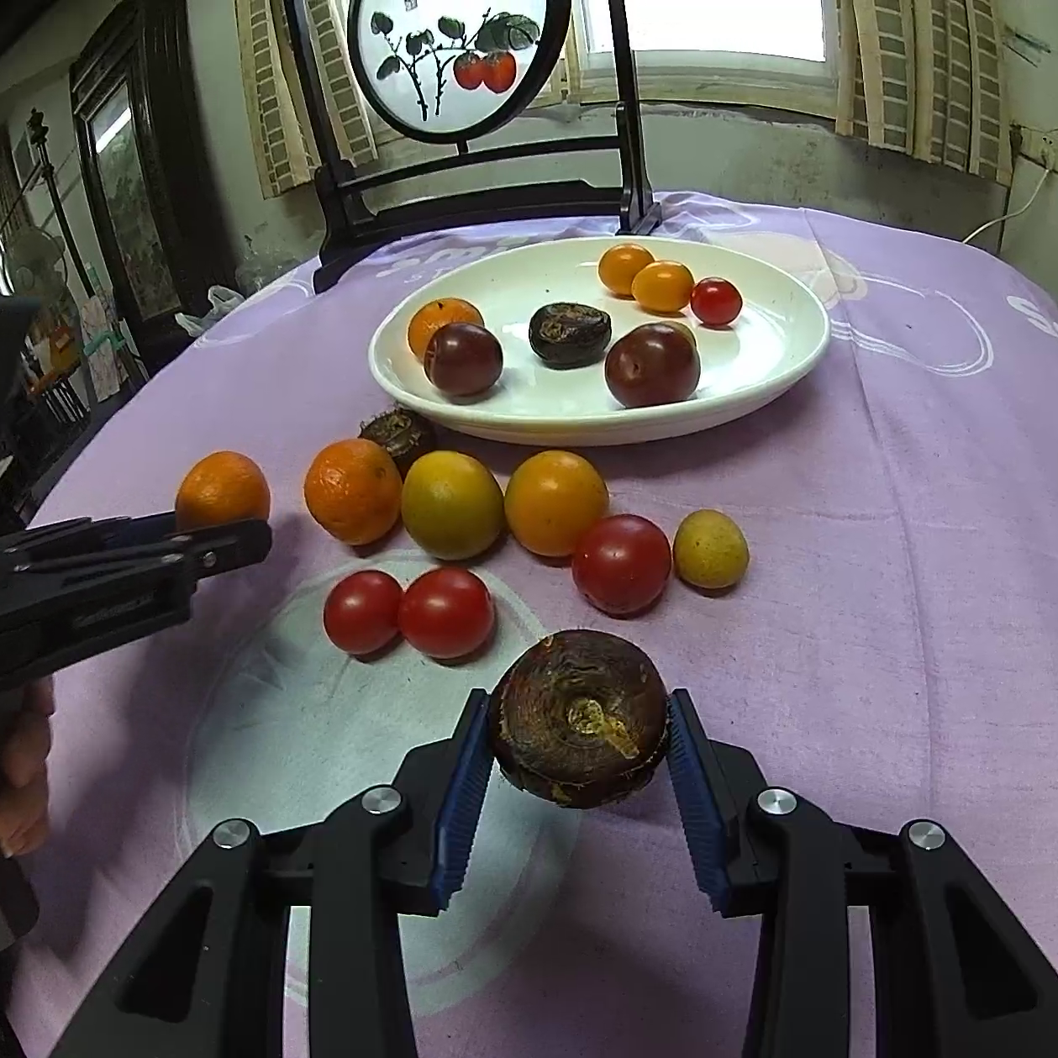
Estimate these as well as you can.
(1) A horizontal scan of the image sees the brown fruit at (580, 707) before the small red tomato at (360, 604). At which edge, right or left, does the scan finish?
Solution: left
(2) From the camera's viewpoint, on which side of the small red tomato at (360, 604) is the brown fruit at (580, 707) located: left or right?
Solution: right
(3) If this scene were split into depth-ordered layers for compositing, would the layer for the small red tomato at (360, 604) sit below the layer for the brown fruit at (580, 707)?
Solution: yes
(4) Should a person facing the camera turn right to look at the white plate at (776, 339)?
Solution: no
